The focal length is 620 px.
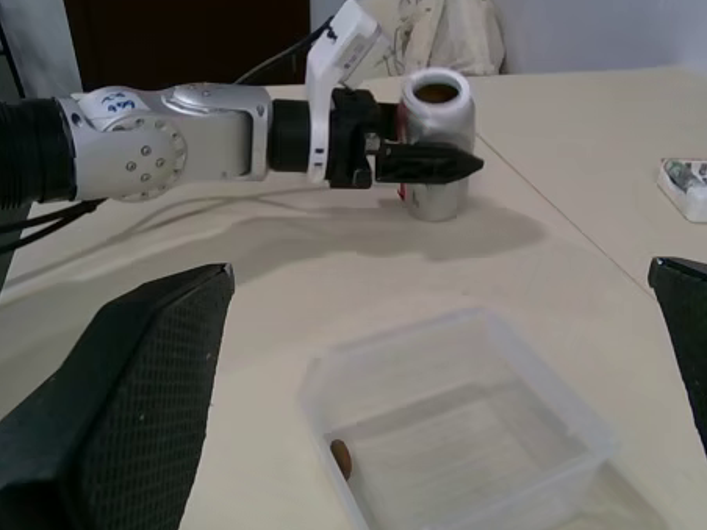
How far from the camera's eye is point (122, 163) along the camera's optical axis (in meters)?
0.347

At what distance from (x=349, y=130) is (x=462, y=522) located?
0.245 meters

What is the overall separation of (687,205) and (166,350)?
0.486 metres

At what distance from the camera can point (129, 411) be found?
2.63 inches

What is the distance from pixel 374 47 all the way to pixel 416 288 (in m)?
0.154

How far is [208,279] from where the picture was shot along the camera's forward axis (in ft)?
0.310

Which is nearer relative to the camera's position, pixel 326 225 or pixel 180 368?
pixel 180 368

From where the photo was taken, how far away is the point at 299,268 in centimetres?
41.0

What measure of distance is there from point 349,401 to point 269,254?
0.141 m

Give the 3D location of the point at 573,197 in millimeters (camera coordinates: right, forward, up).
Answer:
(181, 495, 55)

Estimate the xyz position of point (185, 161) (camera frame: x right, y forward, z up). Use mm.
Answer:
(-99, 372, 62)

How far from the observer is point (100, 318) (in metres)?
0.077

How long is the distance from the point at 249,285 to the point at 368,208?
12.3cm

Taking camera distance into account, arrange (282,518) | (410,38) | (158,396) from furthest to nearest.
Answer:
(410,38) > (282,518) > (158,396)

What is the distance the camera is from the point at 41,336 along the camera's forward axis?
358mm

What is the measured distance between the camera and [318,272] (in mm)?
405

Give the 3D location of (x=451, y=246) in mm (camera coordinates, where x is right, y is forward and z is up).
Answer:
(70, 435, 13)

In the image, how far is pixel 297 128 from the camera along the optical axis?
1.278ft

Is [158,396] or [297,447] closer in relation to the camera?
[158,396]

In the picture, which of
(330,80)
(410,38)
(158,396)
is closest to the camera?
(158,396)

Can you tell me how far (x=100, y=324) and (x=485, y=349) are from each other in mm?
287

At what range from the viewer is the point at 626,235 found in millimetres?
451

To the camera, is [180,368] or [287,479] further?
[287,479]
